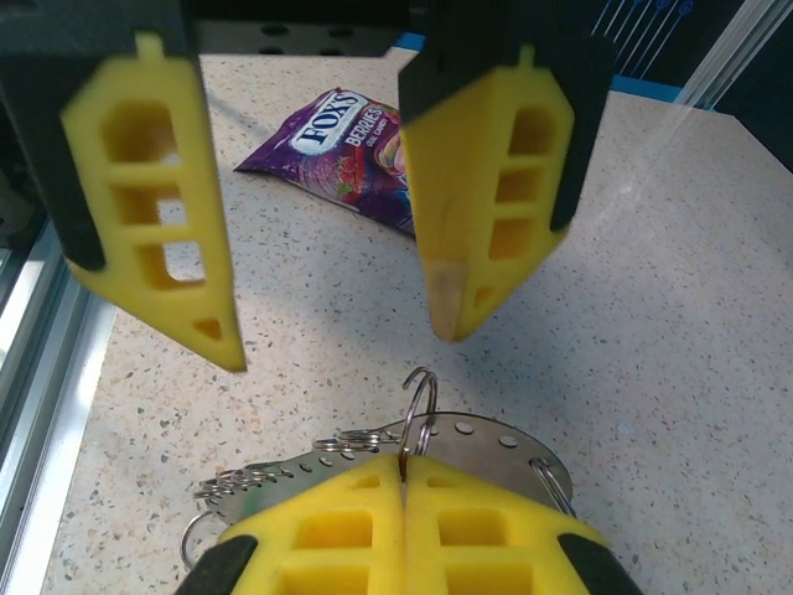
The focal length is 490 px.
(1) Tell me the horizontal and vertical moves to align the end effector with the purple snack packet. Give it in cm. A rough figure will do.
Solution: 4 centimeters to the left, 1 centimeter up
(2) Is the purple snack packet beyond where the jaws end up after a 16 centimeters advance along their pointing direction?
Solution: yep
